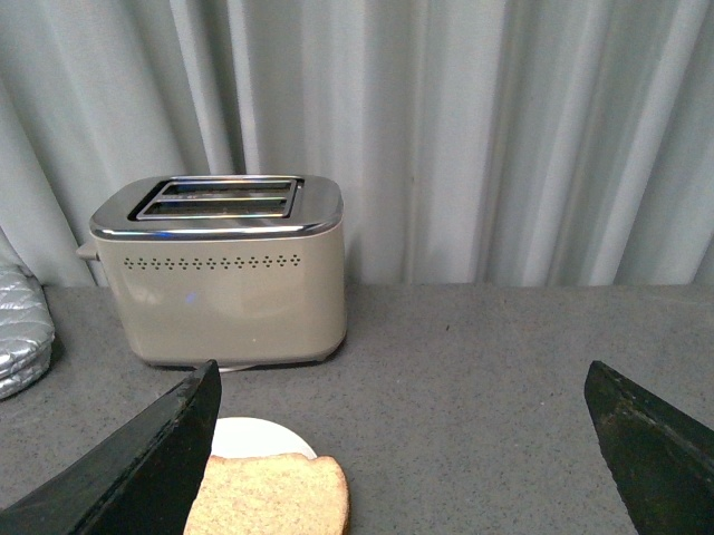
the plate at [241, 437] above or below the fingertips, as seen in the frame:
below
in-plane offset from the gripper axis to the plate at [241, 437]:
left: 0.119 metres, down: 0.276 metres
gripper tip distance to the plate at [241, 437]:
0.366 metres
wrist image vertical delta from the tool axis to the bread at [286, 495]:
down: 0.262 metres
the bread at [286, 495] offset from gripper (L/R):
left: 0.066 metres
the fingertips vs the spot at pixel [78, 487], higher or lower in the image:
higher
